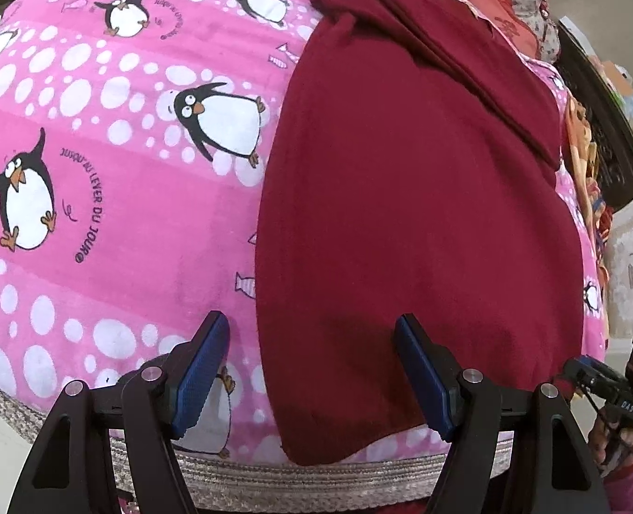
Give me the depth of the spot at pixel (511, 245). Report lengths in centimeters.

19.9 centimeters

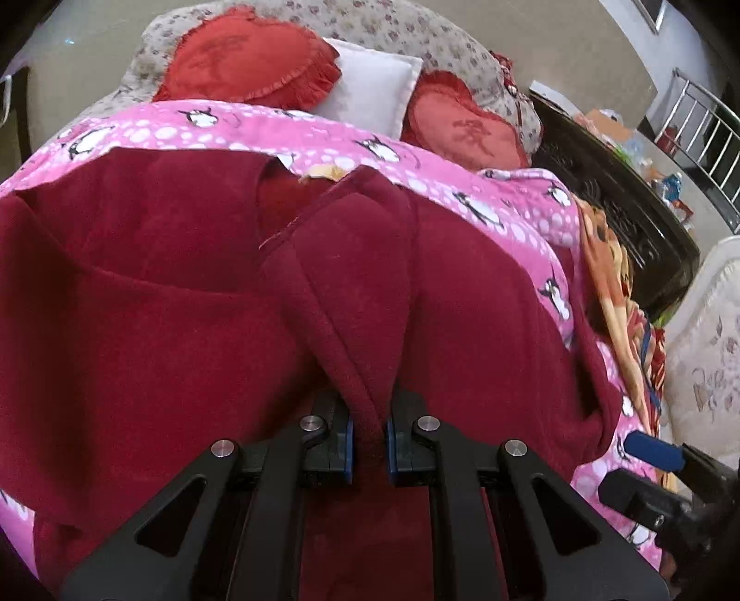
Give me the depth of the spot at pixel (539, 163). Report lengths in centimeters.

92.7 centimeters

